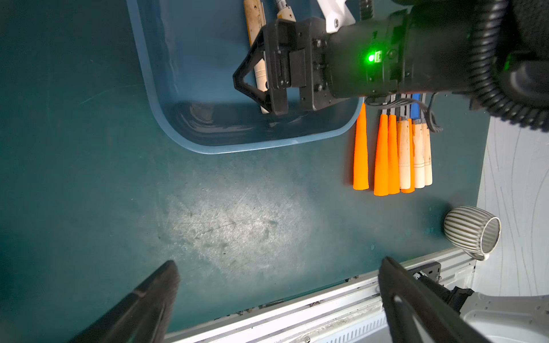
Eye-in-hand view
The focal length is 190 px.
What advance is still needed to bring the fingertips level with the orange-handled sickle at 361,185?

234 millimetres.

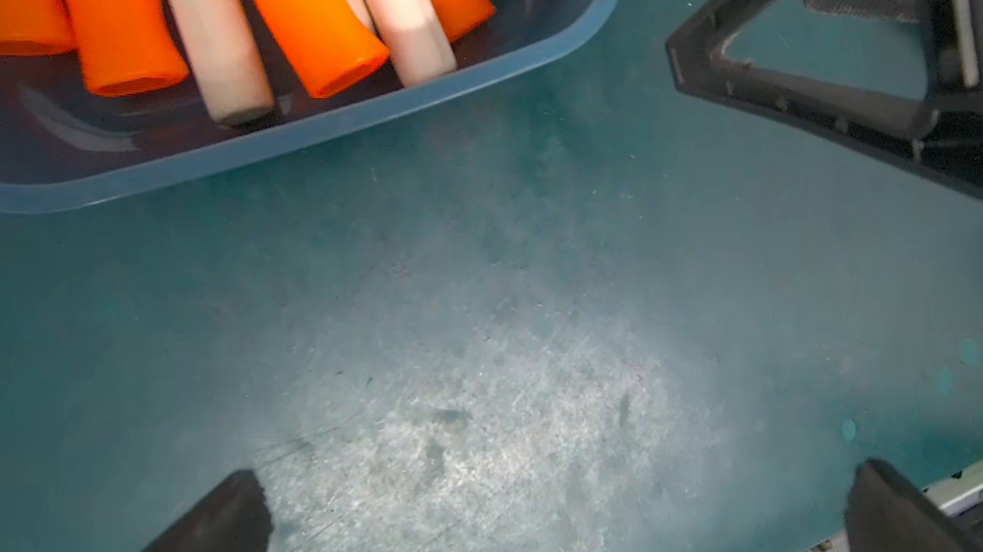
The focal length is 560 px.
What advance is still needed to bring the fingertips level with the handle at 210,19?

153 millimetres.

